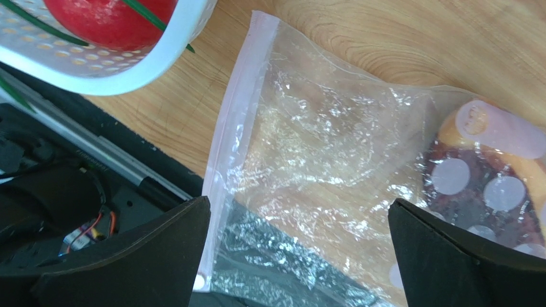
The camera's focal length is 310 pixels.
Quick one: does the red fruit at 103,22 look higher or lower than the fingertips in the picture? higher
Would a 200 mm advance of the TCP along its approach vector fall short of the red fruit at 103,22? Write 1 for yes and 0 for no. 0
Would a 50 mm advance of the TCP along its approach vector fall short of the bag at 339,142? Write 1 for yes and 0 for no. 1
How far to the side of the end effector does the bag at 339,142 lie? right by 35 mm
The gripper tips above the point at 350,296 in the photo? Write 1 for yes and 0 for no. 1
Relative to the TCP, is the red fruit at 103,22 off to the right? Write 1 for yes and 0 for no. 0
